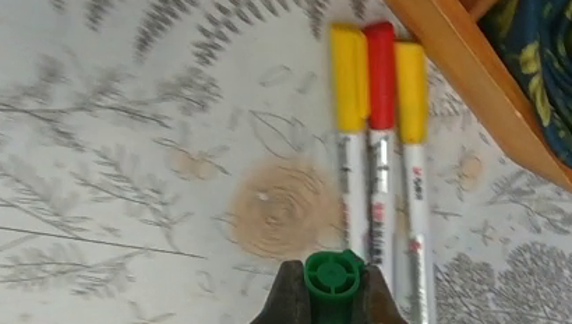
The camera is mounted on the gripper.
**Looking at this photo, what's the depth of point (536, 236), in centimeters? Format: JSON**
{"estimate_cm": 29.3}

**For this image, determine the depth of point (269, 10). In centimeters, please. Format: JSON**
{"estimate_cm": 23.2}

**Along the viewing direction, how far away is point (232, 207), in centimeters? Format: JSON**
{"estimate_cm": 25.1}

